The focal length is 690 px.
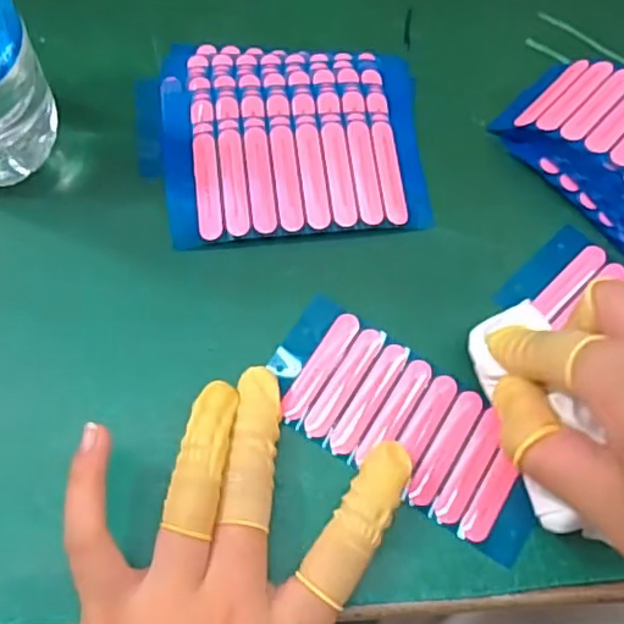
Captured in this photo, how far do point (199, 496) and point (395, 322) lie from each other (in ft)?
0.37

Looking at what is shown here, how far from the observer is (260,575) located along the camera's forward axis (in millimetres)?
242

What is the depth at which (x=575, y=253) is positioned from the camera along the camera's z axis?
317 mm

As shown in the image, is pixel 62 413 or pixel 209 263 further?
pixel 209 263

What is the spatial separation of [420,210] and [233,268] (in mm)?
88

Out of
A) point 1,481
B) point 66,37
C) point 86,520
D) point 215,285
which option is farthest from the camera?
point 66,37

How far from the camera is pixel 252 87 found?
1.073 ft

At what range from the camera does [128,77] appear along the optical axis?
13.14 inches

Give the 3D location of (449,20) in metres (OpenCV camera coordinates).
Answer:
(0.071, -0.151, 0.360)

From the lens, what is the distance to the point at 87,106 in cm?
32.5

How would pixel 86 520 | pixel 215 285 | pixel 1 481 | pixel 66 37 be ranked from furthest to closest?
1. pixel 66 37
2. pixel 215 285
3. pixel 1 481
4. pixel 86 520

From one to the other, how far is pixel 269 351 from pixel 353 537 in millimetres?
83

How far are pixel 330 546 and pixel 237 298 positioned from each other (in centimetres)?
11.0

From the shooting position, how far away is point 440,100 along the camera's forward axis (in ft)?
1.12

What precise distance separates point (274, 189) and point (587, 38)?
0.614 feet

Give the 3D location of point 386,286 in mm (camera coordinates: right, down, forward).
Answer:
(32, -11, 305)

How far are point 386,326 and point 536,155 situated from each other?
110 millimetres

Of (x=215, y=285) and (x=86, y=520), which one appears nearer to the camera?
(x=86, y=520)

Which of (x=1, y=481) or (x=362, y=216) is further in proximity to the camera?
(x=362, y=216)

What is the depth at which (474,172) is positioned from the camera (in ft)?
1.07

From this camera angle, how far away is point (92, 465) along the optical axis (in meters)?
0.24

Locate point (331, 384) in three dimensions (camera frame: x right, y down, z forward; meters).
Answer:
(0.008, 0.029, 0.285)

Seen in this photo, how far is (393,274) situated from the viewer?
0.31m
